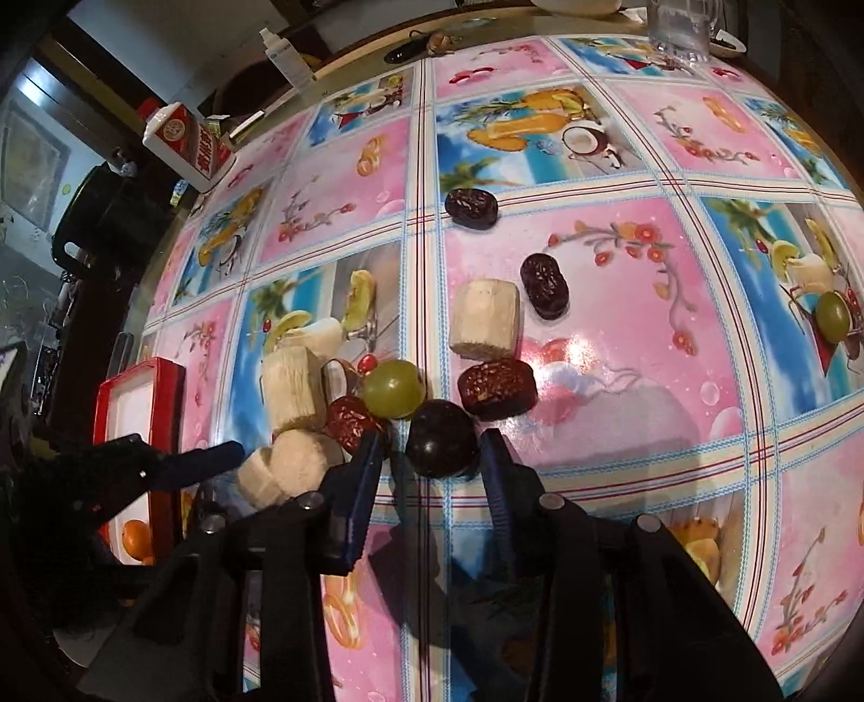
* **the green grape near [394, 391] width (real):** 25 mm.
